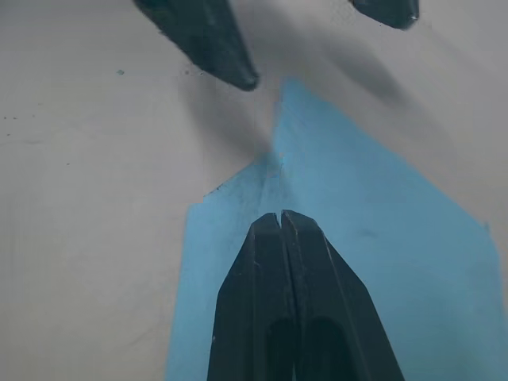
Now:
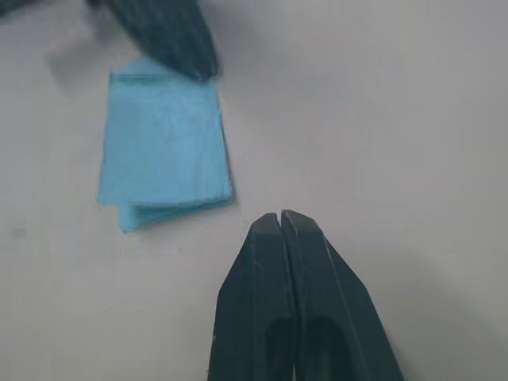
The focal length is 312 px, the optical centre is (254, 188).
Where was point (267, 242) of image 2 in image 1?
on the gripper
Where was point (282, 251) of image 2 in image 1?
on the gripper
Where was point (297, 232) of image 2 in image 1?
on the gripper
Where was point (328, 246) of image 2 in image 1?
on the gripper
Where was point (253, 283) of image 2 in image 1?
on the gripper
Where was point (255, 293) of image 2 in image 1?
on the gripper
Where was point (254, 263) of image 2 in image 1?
on the gripper
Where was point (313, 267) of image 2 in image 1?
on the gripper
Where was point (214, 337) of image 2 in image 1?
on the gripper
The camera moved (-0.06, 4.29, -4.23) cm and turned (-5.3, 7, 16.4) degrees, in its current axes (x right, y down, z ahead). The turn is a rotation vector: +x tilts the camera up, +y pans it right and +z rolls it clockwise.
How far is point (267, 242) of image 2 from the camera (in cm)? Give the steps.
Same point in image 1: it moves with the camera, so can't triangulate
Depth by eye ≈ 7.3 cm
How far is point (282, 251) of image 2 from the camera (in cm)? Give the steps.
Same point in image 1: it moves with the camera, so can't triangulate
Depth by eye ≈ 7.1 cm
